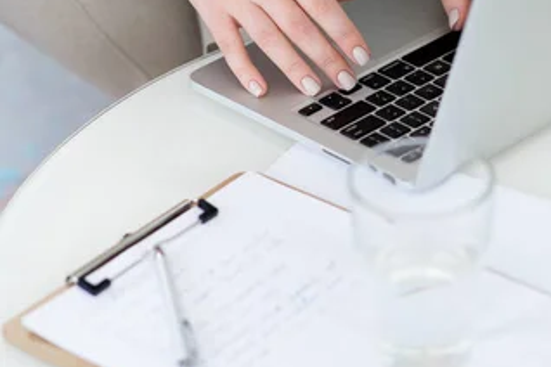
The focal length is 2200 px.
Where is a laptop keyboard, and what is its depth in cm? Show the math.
Position in the image: (390, 97)
Edge pixels: (330, 128), (456, 47)
Size in pixels = sqrt((456 - 330)^2 + (128 - 47)^2) = 150 px
True size: about 10.1 cm
Distance = focal length * true size / size in pixels = 2200 * 10.1 / 150 = 148.1 cm
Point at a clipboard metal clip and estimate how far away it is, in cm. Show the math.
Position in the image: (137, 239)
Edge pixels: (70, 284), (205, 199)
Size in pixels = sqrt((205 - 70)^2 + (284 - 199)^2) = 160 px
True size: about 9.5 cm
Distance = focal length * true size / size in pixels = 2200 * 9.5 / 160 = 130.6 cm
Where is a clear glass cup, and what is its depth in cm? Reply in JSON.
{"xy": [421, 258], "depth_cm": 118.9}
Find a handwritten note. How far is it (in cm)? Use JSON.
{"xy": [326, 352], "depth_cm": 120.3}
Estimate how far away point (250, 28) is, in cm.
152.8
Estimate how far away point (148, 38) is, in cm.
192.6
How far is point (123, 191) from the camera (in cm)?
139.1
